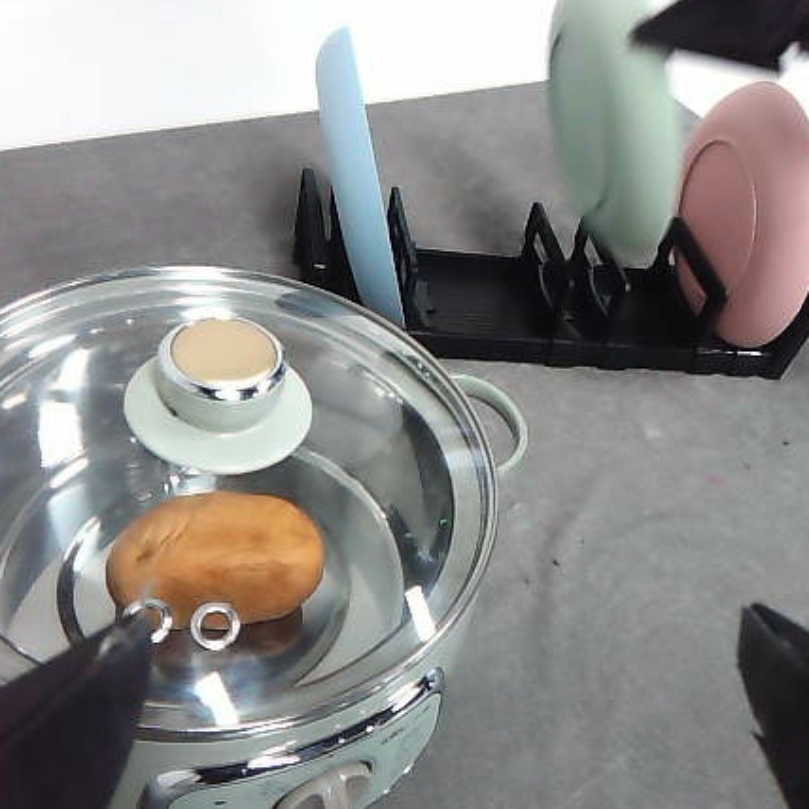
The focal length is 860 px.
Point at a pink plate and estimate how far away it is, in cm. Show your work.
Pixel: (755, 205)
Edges: (723, 101), (793, 319)
Span in the image = sqrt((793 - 723)^2 + (319 - 101)^2) = 229 px
True span ≈ 17.5 cm
Distance = focal length * true span / span in the image = 860 * 17.5 / 229 = 65.7 cm
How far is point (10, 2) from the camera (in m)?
0.638
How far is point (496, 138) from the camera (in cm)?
93.5
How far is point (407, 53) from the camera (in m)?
0.916
